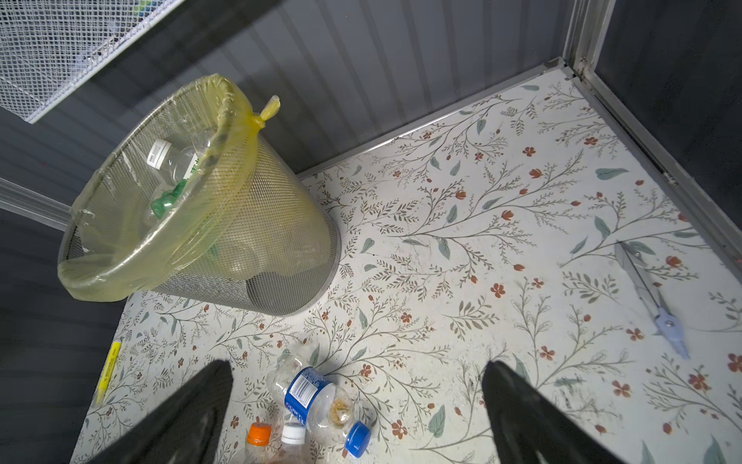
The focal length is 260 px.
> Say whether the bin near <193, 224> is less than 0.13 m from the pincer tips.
Nope
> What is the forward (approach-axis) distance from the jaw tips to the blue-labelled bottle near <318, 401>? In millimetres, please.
139 mm
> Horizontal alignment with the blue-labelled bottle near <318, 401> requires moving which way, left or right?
Left
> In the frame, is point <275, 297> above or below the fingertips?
Above
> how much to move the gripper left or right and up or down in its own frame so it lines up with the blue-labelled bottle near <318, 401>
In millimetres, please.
54 mm left; 241 mm down
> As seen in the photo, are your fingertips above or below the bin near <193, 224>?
Below
